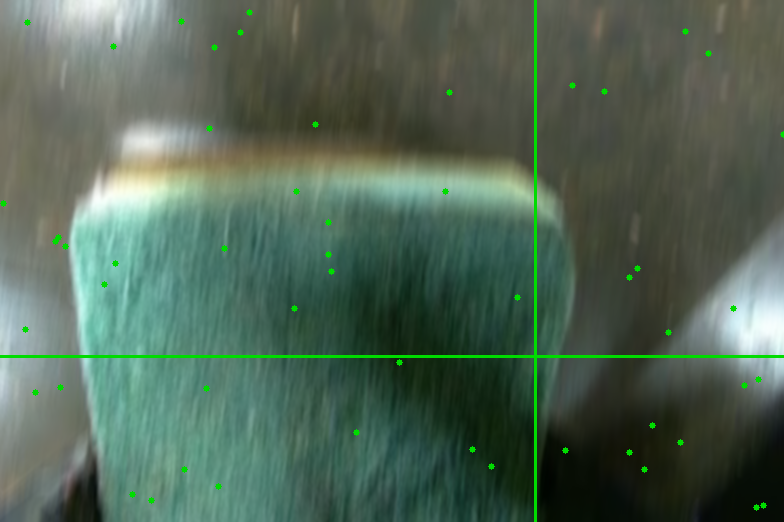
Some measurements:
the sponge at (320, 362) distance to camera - 0.076 m.
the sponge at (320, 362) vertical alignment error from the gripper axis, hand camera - Up: 0.025 m.
